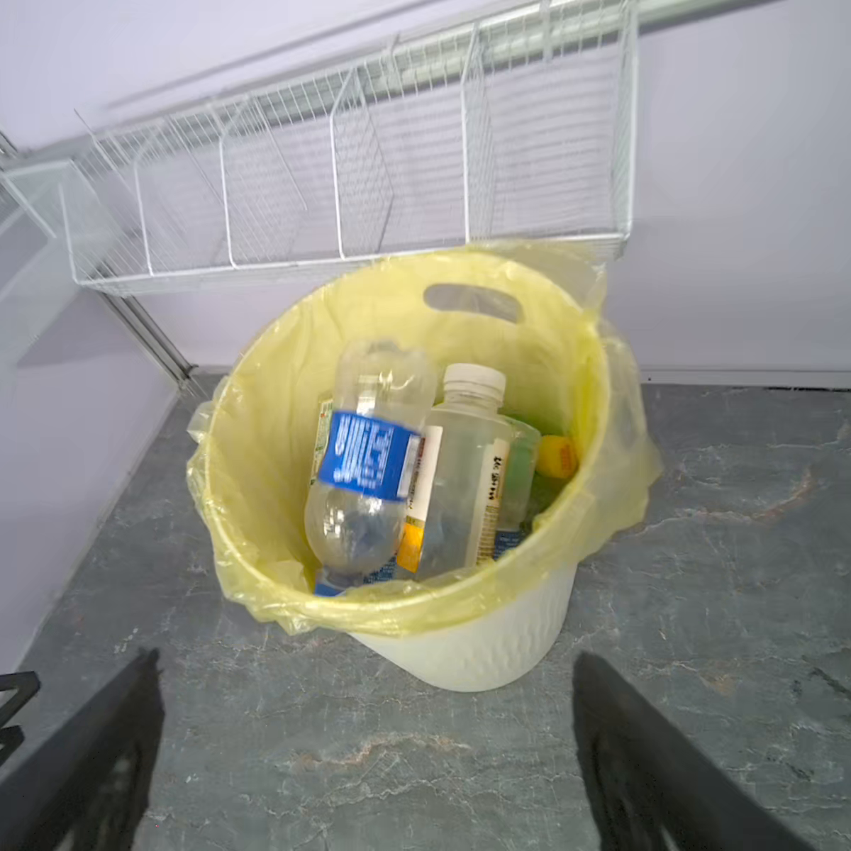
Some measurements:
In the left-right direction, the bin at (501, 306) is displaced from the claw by 11.1 cm to the right.
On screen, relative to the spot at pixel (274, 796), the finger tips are higher.
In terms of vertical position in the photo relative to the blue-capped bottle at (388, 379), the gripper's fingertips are further down.
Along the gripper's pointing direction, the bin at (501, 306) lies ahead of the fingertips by 30.5 cm.
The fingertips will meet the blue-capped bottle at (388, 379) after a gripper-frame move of 1.7 cm to the right, 2.9 cm down and 20.8 cm forward.
